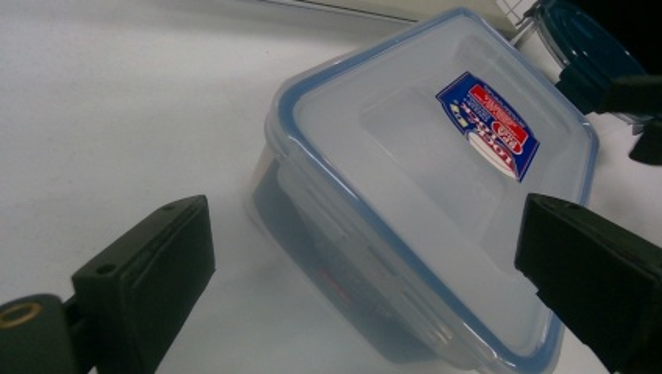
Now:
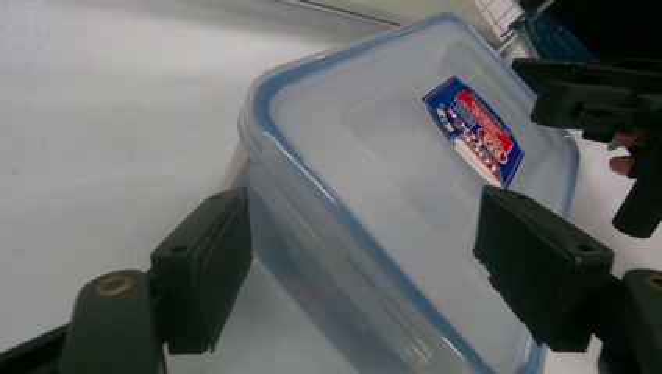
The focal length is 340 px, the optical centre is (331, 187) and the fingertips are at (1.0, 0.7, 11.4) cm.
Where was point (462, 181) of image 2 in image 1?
[477, 174]
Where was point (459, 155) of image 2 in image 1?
[474, 148]
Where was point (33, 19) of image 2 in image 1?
[74, 41]
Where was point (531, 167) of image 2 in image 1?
[547, 156]
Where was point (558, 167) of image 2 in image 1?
[575, 155]
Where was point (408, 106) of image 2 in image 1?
[422, 102]
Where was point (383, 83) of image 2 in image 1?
[398, 83]
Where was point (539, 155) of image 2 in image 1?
[556, 144]
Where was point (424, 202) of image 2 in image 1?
[441, 195]
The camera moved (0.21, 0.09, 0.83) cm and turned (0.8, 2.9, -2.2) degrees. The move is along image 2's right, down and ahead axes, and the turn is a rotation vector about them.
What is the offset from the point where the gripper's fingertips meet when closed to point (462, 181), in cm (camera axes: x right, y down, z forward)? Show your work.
Match in image 1: (477, 174)
Lens distortion: small
Corrected for the turn = (477, 174) rotated by (-0.8, -2.9, 2.2) degrees = (457, 184)
Shift in x = 457 - 462 = -5 px, too small to triangulate
Depth: about 13.3 cm
Right of the camera = (x - centre x) * depth / focal length = (462 - 331) * 13.3 / 340 = 5.1 cm
Down from the camera = (y - centre y) * depth / focal length = (181 - 187) * 13.3 / 340 = -0.2 cm
Offset = (right, down, depth) - fingertips = (5.1, -0.2, 13.3) - (1.0, 0.7, 11.4) = (4.1, -0.9, 1.9) cm
Between the fingers? no
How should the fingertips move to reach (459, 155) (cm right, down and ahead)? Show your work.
Match in image 1: (474, 148)
Lens distortion: small
Corrected for the turn = (474, 148) rotated by (-0.8, -2.9, 2.2) degrees = (455, 159)
Shift in x = 455 - 459 = -4 px, too small to triangulate
Depth: about 14.0 cm
Right of the camera = (x - centre x) * depth / focal length = (459 - 331) * 14.0 / 340 = 5.3 cm
Down from the camera = (y - centre y) * depth / focal length = (155 - 187) * 14.0 / 340 = -1.3 cm
Offset = (right, down, depth) - fingertips = (5.3, -1.3, 14.0) - (1.0, 0.7, 11.4) = (4.3, -2.0, 2.6) cm
Between the fingers? no
